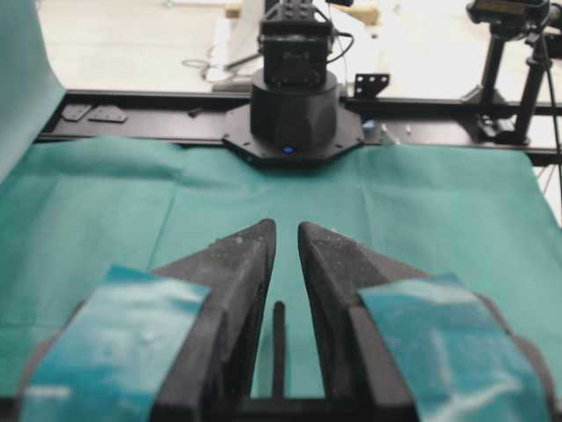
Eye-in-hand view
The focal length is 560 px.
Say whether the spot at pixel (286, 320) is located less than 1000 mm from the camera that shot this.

Yes.

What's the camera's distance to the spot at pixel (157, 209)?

About 704 mm.

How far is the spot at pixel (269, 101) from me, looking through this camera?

About 783 mm.

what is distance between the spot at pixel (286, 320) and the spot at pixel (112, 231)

About 250 mm.

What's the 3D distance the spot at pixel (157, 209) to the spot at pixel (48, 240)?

About 133 mm.

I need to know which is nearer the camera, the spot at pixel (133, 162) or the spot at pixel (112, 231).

The spot at pixel (112, 231).

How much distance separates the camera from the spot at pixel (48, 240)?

About 641 mm.

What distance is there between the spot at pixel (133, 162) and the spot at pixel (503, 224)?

About 499 mm.

